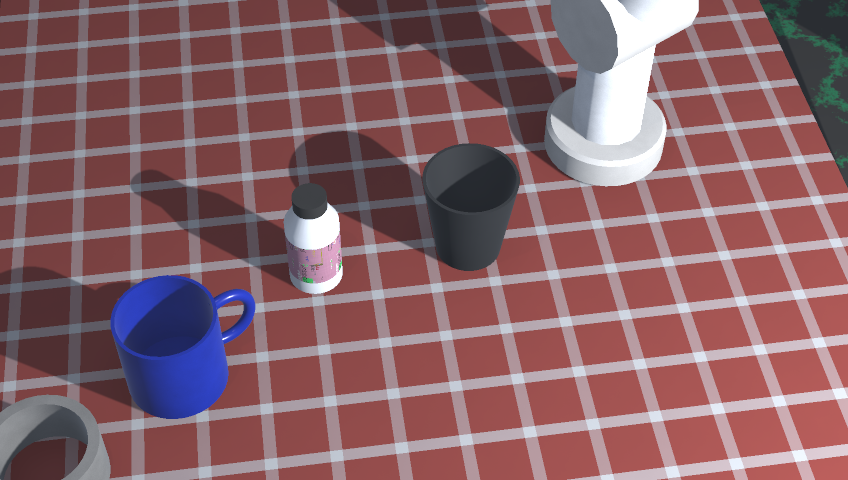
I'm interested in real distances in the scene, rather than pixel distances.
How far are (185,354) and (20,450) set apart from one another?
0.553 ft

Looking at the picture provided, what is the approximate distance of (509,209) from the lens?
3.803ft

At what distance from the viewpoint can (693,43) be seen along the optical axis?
4.637 feet

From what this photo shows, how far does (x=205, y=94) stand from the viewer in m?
1.36

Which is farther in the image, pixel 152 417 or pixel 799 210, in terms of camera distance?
pixel 799 210

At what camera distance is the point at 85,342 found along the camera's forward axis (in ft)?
3.81

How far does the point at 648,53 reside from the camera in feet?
3.91

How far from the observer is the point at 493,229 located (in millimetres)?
1164

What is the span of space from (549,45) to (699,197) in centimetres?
25.1

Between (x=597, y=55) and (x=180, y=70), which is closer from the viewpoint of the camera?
(x=597, y=55)

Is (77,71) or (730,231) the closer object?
(730,231)

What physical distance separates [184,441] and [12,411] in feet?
0.45

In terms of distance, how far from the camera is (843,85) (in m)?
2.43

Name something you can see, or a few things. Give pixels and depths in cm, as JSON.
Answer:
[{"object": "cup", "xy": [470, 190], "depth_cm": 122.2}]

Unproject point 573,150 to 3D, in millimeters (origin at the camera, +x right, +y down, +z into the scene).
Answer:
(141, -85, 1263)

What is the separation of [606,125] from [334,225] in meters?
0.28

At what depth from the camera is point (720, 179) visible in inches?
50.70

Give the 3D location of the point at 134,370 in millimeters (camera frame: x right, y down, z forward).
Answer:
(-231, 104, 1068)
